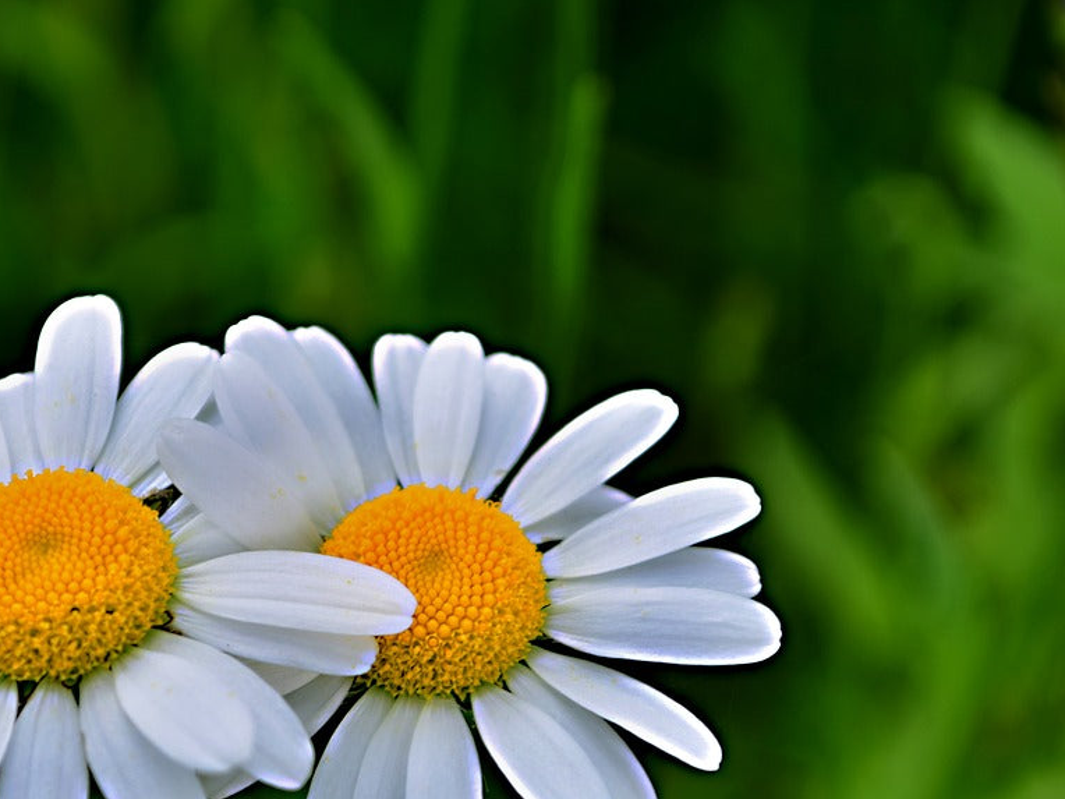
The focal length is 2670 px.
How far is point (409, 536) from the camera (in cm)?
21.6
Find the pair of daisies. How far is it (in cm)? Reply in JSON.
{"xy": [237, 604], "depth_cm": 20.7}
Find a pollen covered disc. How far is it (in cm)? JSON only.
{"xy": [52, 576], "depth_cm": 20.8}
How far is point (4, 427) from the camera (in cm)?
22.7
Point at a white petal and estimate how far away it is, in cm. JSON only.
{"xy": [300, 593], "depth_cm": 20.4}
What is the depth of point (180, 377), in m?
0.23
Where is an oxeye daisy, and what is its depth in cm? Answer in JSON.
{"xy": [28, 612], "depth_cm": 20.9}
